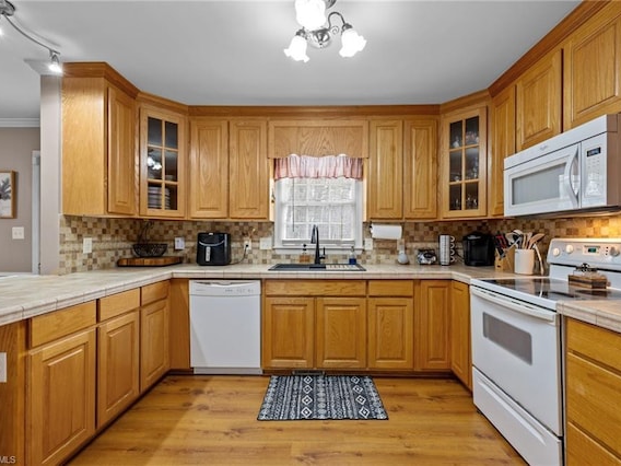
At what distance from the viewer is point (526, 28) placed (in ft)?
5.88

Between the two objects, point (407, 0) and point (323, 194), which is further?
point (323, 194)

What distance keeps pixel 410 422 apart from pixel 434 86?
2.42 metres

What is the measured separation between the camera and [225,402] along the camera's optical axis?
223 cm

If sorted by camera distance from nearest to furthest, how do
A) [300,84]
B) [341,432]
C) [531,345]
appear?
[531,345], [341,432], [300,84]

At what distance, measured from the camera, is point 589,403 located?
3.91 feet

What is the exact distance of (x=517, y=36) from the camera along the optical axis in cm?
186

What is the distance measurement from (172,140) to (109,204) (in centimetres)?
82

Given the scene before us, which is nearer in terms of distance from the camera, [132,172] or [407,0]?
[407,0]

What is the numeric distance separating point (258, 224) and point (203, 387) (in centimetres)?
149

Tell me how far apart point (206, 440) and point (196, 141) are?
232cm

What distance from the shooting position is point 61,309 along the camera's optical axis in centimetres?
155

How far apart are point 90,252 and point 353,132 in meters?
2.39

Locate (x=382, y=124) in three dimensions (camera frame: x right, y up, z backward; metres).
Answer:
(0.65, 0.98, -2.84)

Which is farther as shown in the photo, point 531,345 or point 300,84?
point 300,84

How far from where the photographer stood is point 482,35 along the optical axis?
186 centimetres

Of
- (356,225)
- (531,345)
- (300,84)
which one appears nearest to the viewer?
(531,345)

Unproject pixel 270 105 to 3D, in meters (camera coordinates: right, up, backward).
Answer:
(-0.35, 1.14, -2.86)

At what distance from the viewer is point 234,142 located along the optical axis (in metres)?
2.91

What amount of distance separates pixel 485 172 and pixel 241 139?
2.11m

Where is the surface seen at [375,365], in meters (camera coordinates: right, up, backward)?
(0.52, -1.06, -2.53)

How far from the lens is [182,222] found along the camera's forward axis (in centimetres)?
320

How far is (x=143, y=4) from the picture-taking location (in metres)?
1.67
